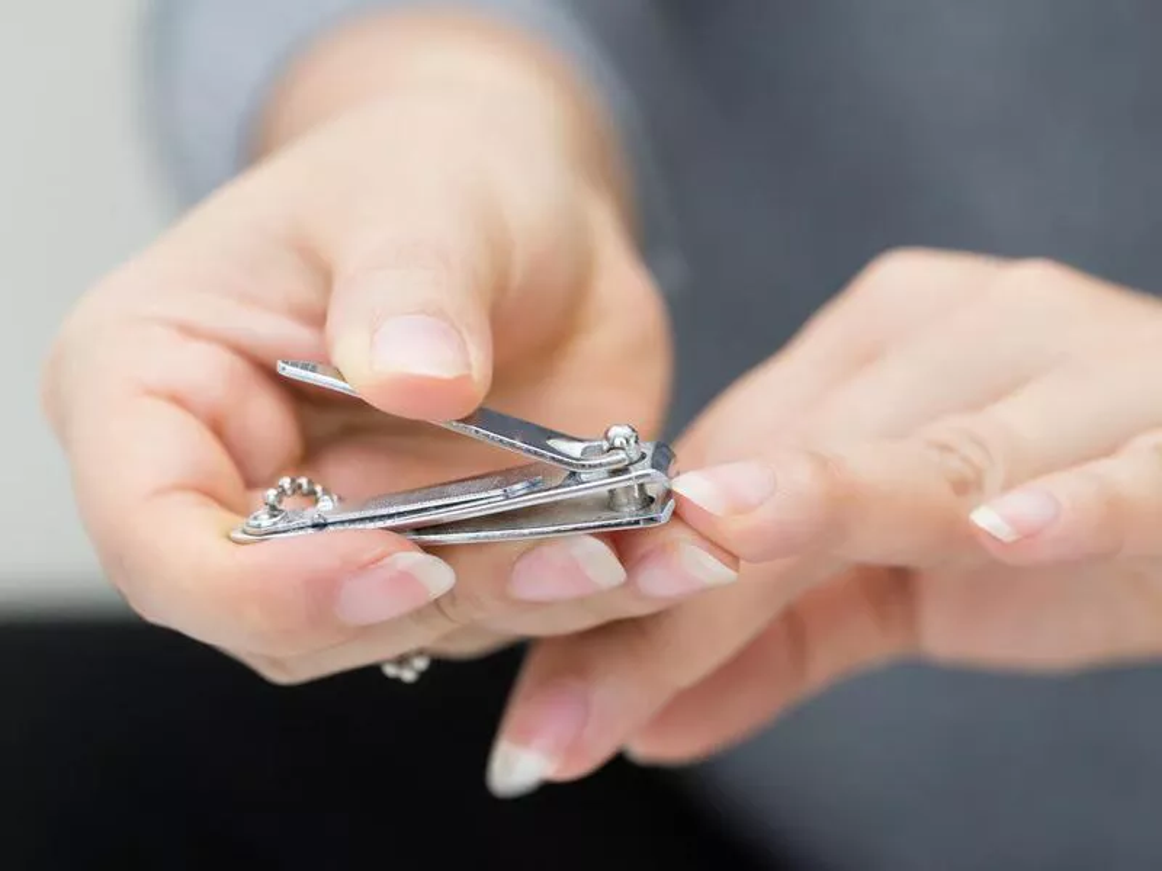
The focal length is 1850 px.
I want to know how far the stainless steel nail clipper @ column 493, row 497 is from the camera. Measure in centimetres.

Approximately 24.0 centimeters.

